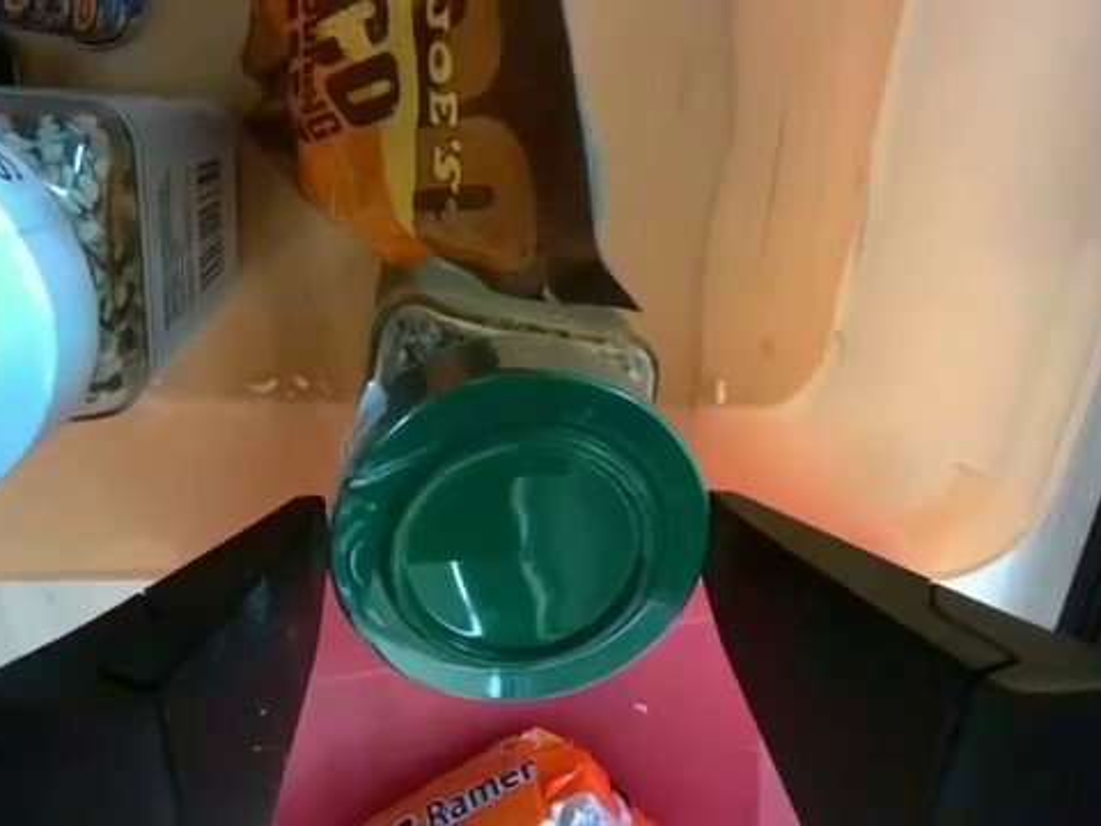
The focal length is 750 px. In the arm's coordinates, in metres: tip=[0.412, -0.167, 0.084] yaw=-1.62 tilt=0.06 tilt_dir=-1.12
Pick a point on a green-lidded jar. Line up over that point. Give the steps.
Green-lidded jar: pixel (521, 533)
Going straight down, the gripper lands at: (531, 533)
Gap right in the image ≈ -0.004 m
Gap up in the image ≈ 0.011 m
Image right, in the arm's axes = (cos(yaw), sin(yaw)) = (cos(-1.62), sin(-1.62)) = (-0.049, -0.999)
Image up, in the arm's axes = (-sin(yaw), cos(yaw)) = (0.999, -0.049)
Move = gap right * image right + gap up * image up = -0.004 * (-0.049, -0.999) + 0.011 * (0.999, -0.049) = (0.011, 0.003) m
New position = tip + move = (0.412, -0.167) + (0.011, 0.003) = (0.423, -0.164) m
Distance to move = sqrt(0.011^2 + 0.003^2) = 0.011 m
Lined up to begin with (within 0.02 m)? 0.011 < 0.02, so yes
